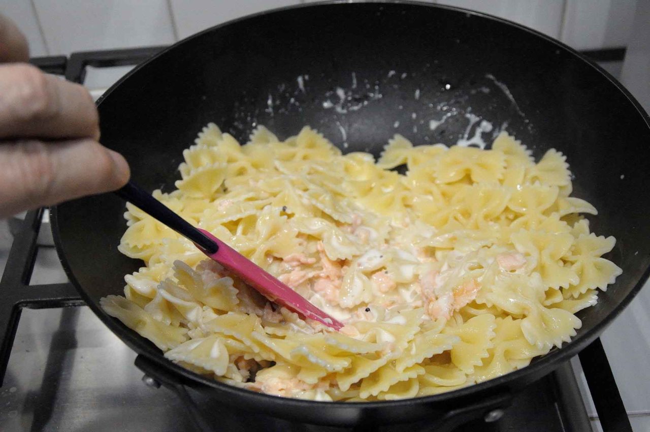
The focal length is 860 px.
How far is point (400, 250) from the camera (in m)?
0.501
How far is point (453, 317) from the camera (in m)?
0.462
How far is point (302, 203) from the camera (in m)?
0.504
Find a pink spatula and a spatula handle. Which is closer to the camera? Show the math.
Pink spatula: pixel (227, 257), depth: about 42.8 cm
Spatula handle: pixel (164, 215), depth: about 38.0 cm
Compare the depths: 38.0 < 42.8
Closer to the camera: spatula handle
